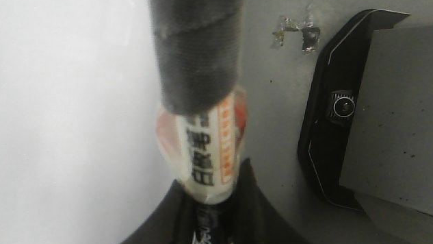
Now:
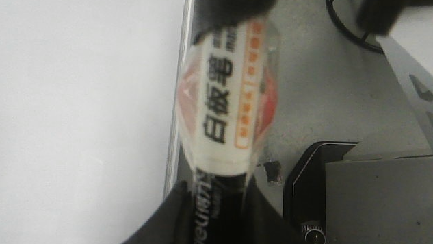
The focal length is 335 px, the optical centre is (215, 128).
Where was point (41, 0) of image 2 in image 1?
out of view
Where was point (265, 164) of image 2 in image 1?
[303, 30]
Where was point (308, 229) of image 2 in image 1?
[339, 96]
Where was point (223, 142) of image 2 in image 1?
moved
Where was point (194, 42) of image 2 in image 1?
moved
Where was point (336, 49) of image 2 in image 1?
out of view
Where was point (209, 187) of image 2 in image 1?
moved
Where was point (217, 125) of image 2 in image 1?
moved
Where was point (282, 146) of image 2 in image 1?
[326, 11]
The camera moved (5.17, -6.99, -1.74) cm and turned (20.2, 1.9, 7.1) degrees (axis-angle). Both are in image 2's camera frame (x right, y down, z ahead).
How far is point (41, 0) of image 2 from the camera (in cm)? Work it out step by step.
In image 1: out of view, so can't triangulate
Estimated depth ≈ 30.8 cm
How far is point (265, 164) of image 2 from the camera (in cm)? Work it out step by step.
In image 1: (303, 30)
Lens distortion: small
Corrected for the turn = (303, 30) rotated by (-20.2, -1.9, -7.1) degrees = (283, 142)
Shift in y = 142 - 164 = -22 px
Pixels from centre = 142 - 128 = 14 px
Depth = (focal length * move down - pixels from centre * move ahead) / shift = (335 * (-6.99) - 14 * (-1.74)) / (-22) = (-2341.65 - (-24.36)) / (-22) = -2317.29 / (-22) = 105.3 cm
